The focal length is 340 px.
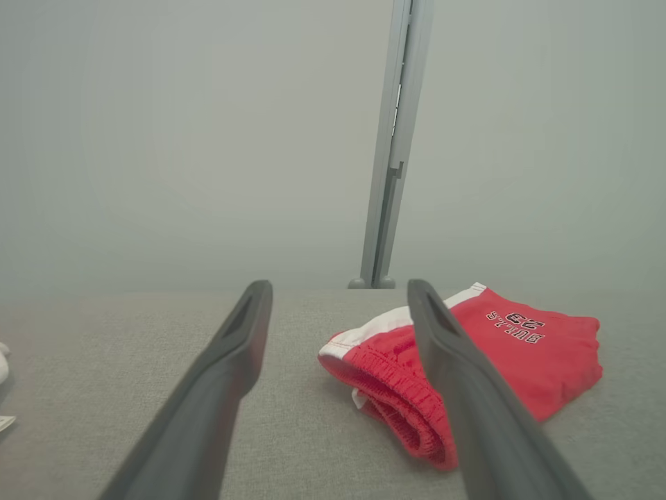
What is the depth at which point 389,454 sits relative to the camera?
228 mm

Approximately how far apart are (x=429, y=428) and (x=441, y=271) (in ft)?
2.030

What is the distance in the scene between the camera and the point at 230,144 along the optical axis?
59.7cm

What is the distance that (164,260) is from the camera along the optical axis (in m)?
0.652

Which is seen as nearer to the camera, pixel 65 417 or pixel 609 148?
pixel 65 417

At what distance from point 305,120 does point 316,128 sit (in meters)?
0.023

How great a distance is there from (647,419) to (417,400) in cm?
22.6

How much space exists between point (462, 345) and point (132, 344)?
12.98 inches

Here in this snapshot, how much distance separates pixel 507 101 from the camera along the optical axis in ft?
2.168

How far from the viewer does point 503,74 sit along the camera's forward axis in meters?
0.640

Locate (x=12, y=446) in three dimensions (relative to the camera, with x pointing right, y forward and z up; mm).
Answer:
(-205, 214, -126)

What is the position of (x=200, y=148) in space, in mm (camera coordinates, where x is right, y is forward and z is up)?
(-228, 588, 175)

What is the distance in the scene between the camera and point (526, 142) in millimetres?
697

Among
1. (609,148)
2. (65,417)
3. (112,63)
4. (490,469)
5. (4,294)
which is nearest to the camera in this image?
(490,469)

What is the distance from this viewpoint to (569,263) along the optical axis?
82.6 centimetres

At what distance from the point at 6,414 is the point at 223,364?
0.277m

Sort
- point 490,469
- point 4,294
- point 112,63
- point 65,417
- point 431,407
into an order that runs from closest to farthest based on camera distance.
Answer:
point 490,469 → point 431,407 → point 65,417 → point 112,63 → point 4,294

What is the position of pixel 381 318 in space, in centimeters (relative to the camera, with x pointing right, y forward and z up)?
(4.3, 30.0, -6.0)

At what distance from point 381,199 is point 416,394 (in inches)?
20.55

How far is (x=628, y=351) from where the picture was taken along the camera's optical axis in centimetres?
36.3

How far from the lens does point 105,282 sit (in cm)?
64.6

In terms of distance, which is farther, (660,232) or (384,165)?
(660,232)
